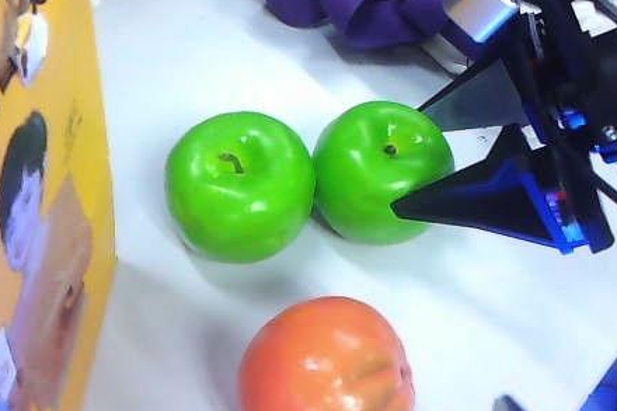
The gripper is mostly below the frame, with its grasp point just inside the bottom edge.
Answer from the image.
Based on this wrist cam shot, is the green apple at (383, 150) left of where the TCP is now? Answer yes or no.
No.

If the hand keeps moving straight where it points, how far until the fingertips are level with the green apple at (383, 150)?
Approx. 239 mm.

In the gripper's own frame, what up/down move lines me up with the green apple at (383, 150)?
Down: 90 mm.

